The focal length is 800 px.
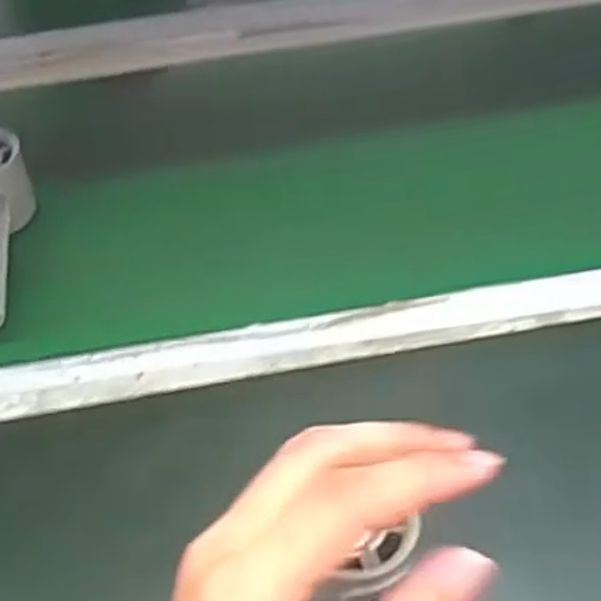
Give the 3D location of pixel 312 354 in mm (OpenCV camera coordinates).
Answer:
(7, 33, 477)

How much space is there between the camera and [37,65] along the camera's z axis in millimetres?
712

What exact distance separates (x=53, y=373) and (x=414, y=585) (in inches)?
12.08

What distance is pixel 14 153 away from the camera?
1.767ft

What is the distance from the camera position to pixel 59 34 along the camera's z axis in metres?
0.74

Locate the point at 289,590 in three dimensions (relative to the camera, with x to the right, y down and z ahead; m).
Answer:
(-0.003, 0.076, 0.206)

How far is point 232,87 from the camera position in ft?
2.34

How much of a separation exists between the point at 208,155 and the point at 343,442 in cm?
52.8

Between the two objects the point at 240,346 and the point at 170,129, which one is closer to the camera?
the point at 240,346

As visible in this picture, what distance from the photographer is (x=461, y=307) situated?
493mm

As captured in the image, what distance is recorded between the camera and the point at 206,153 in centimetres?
72.6

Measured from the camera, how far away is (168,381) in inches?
18.29

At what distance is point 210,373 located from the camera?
469 millimetres

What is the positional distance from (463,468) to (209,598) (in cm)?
7.8

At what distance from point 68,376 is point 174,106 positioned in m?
0.32

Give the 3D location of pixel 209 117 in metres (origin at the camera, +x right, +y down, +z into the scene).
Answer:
(-0.082, -0.161, 0.716)

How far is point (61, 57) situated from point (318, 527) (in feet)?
2.05

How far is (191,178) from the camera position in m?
0.71
